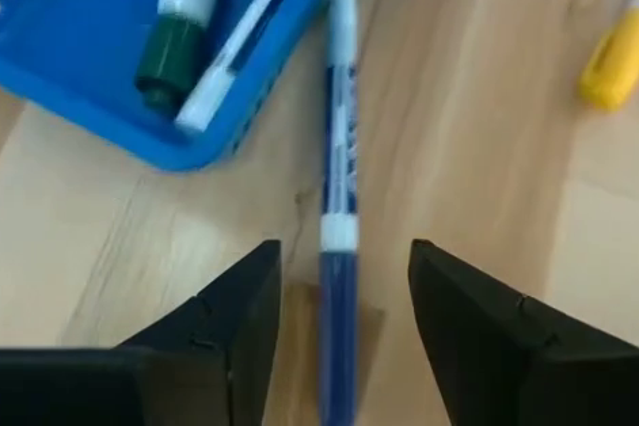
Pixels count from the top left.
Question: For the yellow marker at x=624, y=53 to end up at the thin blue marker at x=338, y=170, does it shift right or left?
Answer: left

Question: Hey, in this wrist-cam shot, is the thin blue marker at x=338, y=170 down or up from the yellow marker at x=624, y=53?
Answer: down

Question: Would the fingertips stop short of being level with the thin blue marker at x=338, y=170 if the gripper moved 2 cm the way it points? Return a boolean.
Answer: true

